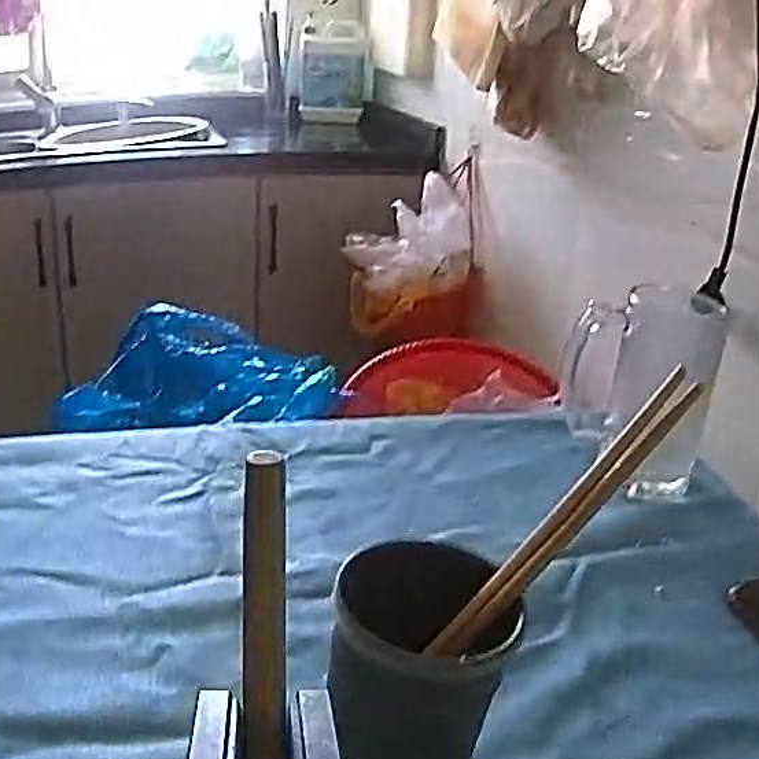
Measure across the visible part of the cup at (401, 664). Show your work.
Real size ≈ 7.1 cm
Endpoints: (333, 637), (490, 699)
Size in the image = √((490 - 333)² + (699 - 637)²) = 169 px
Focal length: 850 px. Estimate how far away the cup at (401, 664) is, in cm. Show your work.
Distance = focal length · real size / size in the image = 850 · 7.1 / 169 = 35.7 cm
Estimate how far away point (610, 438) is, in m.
0.627
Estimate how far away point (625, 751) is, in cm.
40.0
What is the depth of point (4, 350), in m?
1.529
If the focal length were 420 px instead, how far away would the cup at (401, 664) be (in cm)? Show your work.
Distance = focal length · real size / size in the image = 420 · 7.1 / 169 = 17.6 cm
